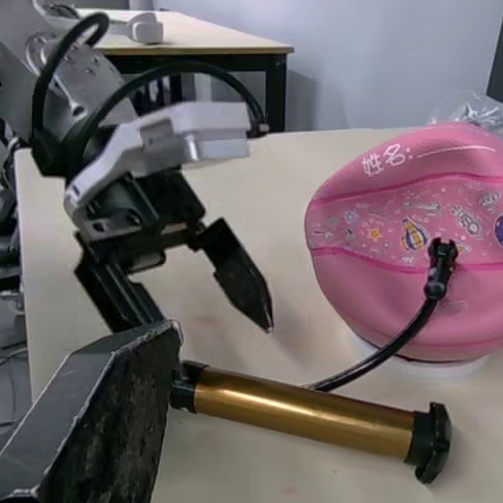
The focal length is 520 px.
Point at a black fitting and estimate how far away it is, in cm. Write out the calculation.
Position in the image: (431, 445)
Endpoints: (422, 482), (438, 404)
Size in the image = sqrt((438 - 422)^2 + (482 - 404)^2) = 80 px
Physical size ≈ 4.5 cm
Depth = focal length * physical size / size in the image = 520 * 4.5 / 80 = 29.2 cm
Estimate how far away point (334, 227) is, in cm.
36.7
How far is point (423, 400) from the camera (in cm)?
34.5
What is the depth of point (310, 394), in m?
0.313
